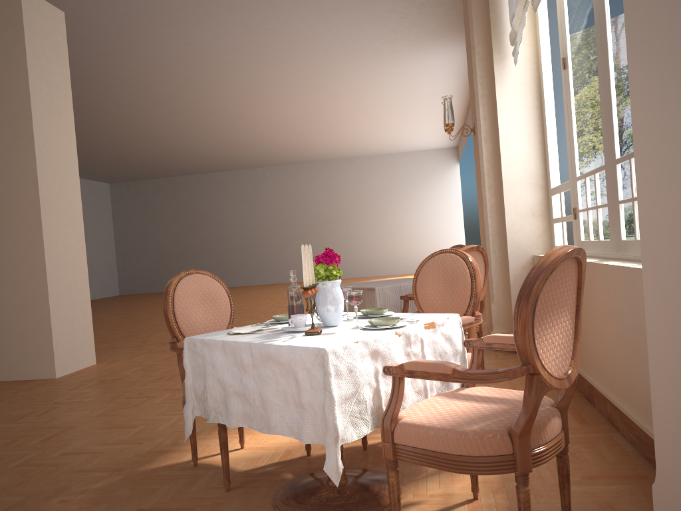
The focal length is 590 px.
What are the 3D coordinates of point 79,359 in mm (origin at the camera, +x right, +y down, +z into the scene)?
(-2577, 957, 5822)

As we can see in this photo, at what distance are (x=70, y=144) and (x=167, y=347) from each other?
2.47m

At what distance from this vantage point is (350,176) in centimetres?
1970

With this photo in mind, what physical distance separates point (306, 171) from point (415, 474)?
58.9ft

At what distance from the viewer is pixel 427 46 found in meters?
9.15

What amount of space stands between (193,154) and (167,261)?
550 centimetres

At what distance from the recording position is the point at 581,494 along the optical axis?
2174mm

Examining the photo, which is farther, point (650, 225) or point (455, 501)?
point (455, 501)

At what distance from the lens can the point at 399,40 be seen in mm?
8781

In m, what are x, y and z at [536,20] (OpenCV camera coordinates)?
(1.56, -1.93, 4.71)

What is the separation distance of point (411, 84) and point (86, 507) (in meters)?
10.2

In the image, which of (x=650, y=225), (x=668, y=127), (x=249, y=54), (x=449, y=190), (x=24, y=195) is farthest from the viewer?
(x=449, y=190)

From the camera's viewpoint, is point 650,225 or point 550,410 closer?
point 650,225

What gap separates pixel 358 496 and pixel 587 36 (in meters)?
2.80

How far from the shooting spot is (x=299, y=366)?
72.9 inches

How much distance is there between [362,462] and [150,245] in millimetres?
19475

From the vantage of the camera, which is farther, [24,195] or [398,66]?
[398,66]

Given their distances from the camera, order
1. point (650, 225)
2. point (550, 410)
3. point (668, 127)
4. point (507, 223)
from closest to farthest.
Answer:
point (668, 127)
point (650, 225)
point (550, 410)
point (507, 223)

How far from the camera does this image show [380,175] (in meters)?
19.5

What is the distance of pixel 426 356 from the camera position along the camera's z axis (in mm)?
2139

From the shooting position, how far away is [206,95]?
10838 mm

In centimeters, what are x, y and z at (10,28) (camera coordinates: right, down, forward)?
(-303, -214, 541)

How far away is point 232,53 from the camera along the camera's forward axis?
874cm
